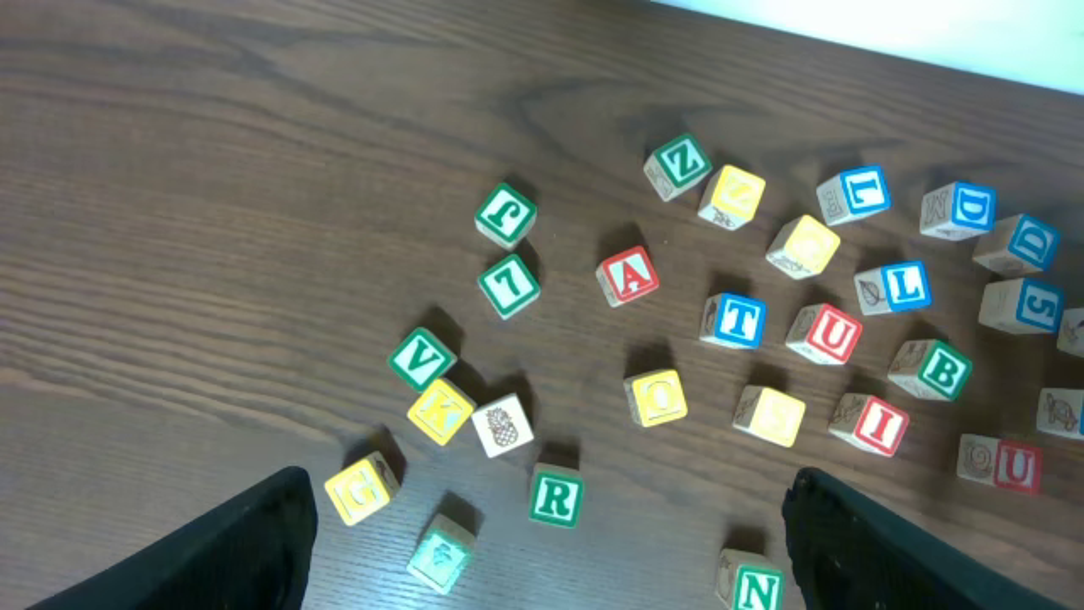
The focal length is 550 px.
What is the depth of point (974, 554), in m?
0.376
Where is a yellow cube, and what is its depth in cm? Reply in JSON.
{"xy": [442, 409], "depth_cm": 33.7}
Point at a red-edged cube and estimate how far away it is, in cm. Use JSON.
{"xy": [627, 277], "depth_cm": 35.3}
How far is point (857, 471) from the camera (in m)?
0.378
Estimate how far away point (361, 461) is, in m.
0.332
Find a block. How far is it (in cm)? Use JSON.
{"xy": [803, 246], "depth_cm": 36.1}
